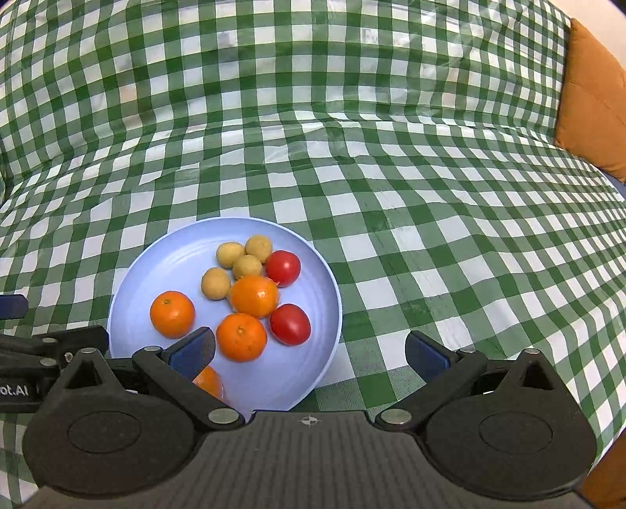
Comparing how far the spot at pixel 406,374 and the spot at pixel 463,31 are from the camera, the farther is the spot at pixel 463,31.
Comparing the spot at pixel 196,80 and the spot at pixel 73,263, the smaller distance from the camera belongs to the spot at pixel 73,263.
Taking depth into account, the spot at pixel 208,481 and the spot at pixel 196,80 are 51.7 centimetres apart.
